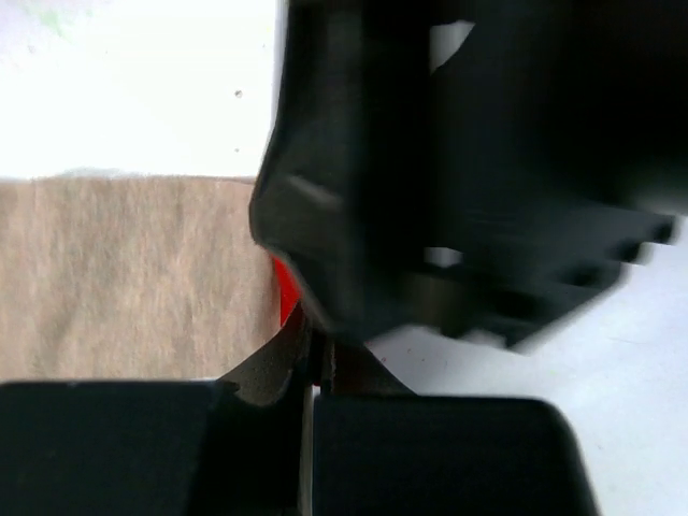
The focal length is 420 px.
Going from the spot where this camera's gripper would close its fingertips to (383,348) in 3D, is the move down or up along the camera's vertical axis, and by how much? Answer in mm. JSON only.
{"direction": "down", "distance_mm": 20}

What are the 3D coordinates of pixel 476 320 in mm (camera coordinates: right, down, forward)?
(18, 8, 56)

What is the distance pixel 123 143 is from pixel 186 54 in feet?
0.144

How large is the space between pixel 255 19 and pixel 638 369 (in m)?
0.235

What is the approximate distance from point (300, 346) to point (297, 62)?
0.062 m

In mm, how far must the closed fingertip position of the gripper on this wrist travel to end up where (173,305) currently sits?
63

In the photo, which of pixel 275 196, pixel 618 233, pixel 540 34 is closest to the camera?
pixel 540 34

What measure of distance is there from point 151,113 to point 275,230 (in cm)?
9.9

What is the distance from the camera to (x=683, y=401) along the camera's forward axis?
204 mm

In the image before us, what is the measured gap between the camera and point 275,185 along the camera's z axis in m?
0.101

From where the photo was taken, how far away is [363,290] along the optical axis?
0.225ft

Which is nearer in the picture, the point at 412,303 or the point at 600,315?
the point at 412,303

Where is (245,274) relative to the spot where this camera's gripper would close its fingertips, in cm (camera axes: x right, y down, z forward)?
(-3.3, -1.2, 2.0)

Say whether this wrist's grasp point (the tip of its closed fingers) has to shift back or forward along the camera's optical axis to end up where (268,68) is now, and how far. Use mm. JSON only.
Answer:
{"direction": "forward", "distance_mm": 23}

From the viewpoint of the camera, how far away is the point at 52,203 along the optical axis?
160 mm

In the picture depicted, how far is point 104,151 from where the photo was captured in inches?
6.43

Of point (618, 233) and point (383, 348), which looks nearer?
point (618, 233)

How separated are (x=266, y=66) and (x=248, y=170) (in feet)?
0.144

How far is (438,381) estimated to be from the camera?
0.607 ft

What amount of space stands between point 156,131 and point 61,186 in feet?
0.136

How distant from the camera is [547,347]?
193 millimetres

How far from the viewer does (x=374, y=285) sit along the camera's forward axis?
6.9 centimetres

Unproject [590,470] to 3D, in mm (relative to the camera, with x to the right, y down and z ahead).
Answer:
(118, 99, 197)

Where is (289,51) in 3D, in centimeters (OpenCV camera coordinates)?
(-1.0, -4.0, 8.0)

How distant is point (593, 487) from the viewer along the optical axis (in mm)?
198

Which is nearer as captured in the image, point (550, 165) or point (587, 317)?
point (550, 165)

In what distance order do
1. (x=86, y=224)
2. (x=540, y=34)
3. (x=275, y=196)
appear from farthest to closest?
1. (x=86, y=224)
2. (x=275, y=196)
3. (x=540, y=34)
